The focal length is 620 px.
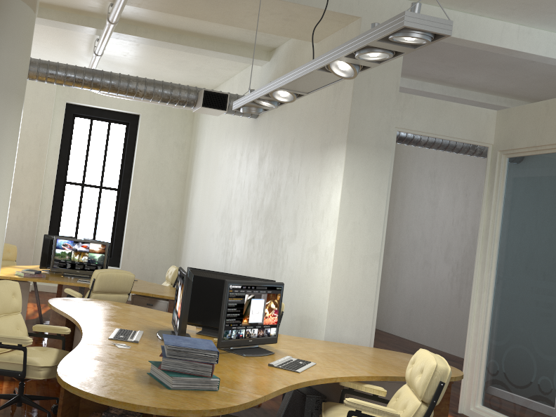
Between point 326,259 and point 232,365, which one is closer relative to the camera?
point 232,365

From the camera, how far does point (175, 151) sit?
13201 millimetres

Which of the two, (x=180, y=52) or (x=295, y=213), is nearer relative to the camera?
(x=295, y=213)

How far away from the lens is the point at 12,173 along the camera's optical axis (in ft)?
19.7

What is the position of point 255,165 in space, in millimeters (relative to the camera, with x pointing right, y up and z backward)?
(-339, 646, -9402)

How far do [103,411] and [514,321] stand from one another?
16.6 ft

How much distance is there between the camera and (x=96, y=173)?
20.2 meters

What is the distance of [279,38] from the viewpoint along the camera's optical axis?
8836 mm

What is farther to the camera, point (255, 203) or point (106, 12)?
point (255, 203)

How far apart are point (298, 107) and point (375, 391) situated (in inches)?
173

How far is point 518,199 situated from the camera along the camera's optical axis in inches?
286

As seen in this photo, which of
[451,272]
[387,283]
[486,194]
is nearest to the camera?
[486,194]

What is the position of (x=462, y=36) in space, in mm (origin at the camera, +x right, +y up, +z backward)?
(2017, 1928, -7464)

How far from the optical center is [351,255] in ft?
22.7

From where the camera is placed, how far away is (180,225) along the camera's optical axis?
1324cm

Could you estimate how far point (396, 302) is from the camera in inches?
554

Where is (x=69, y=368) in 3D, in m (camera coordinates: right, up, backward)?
(-1.18, -0.92, -3.43)

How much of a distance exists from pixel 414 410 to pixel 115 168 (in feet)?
58.5

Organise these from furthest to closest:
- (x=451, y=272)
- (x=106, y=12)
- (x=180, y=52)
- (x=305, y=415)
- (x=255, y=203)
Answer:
(x=451, y=272) > (x=180, y=52) > (x=255, y=203) > (x=106, y=12) > (x=305, y=415)

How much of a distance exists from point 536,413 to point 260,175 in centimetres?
446

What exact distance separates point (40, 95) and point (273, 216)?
623 cm

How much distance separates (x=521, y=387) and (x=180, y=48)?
6085 millimetres

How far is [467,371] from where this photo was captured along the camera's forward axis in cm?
748
